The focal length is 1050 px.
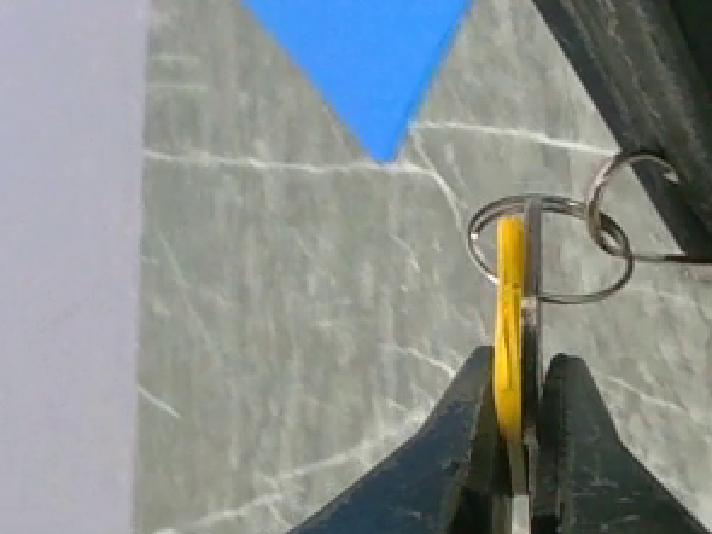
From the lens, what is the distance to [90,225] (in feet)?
2.276

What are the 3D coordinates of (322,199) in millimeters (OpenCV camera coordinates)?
(-14, -33, 523)

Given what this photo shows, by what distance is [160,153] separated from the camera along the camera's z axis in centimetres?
69.2

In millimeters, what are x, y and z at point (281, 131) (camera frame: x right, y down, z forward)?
(-36, -71, 564)

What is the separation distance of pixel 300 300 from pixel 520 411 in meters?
0.417

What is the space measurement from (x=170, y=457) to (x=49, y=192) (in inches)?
7.08

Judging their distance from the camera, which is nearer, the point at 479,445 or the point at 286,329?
the point at 479,445

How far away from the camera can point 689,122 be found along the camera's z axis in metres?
0.109

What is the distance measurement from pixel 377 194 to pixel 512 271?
1.184 feet

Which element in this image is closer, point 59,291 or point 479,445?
point 479,445

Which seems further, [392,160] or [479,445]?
[392,160]

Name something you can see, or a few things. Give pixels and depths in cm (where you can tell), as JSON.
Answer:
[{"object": "thin wire keyring", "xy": [616, 235]}, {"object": "orange-yellow key tag", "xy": [515, 308], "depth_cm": 12.2}]

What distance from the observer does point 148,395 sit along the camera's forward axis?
67.2 centimetres

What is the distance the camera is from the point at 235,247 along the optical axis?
0.594 metres

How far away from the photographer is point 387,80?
1.574 feet

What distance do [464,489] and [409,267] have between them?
363mm

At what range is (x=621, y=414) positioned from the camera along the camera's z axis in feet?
1.133

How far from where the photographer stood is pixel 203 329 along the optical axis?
0.617 metres
